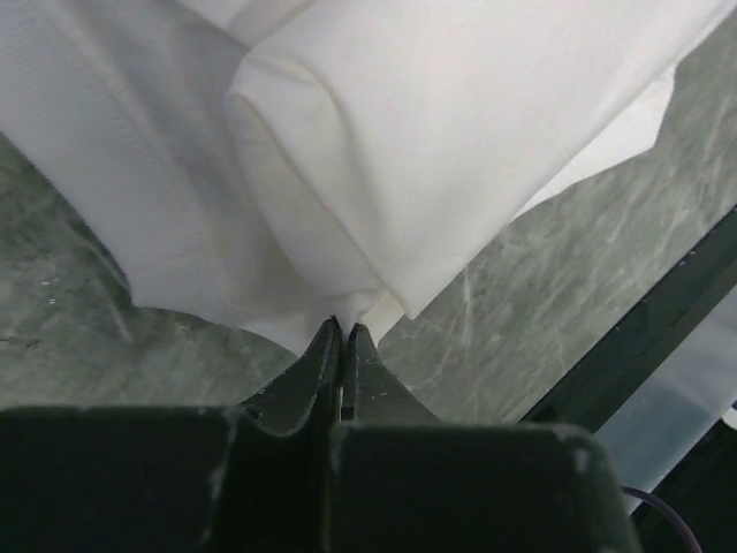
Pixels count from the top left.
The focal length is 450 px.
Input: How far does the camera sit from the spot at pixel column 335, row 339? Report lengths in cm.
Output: 13
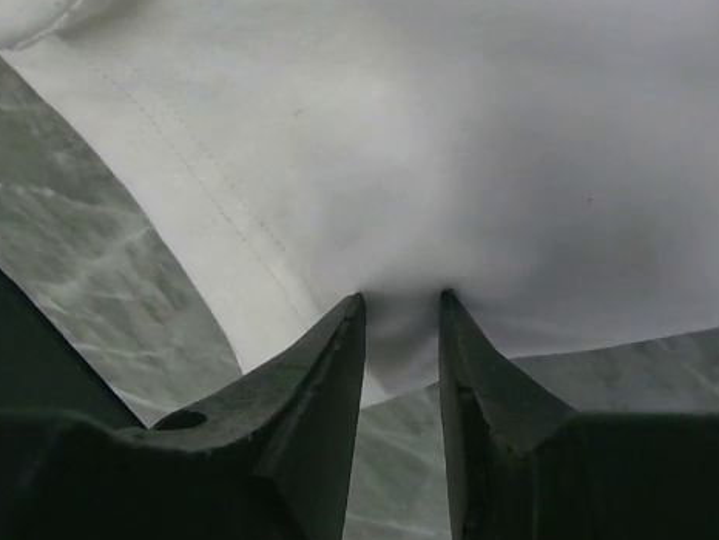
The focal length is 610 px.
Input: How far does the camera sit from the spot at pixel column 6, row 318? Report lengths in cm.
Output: 21
